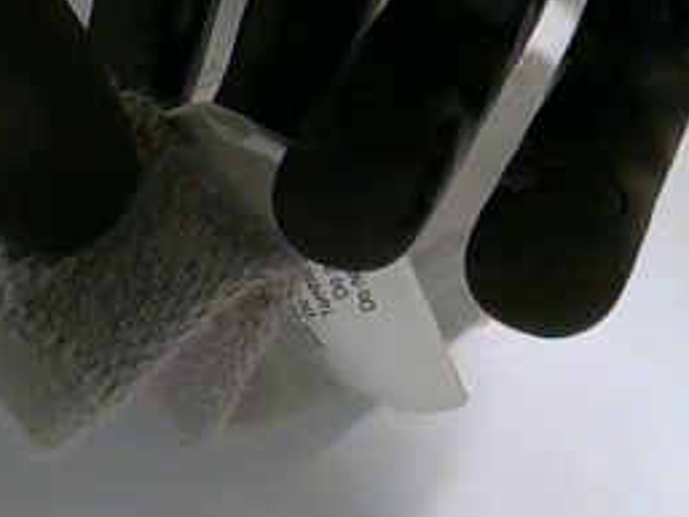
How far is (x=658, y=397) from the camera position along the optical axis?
0.29m

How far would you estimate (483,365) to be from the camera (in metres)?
0.25

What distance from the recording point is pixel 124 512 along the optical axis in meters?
0.17

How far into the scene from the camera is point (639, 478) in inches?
10.02

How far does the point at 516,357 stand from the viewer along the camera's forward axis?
0.26 meters

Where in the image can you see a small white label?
(379, 325)

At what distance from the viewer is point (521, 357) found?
0.27 metres
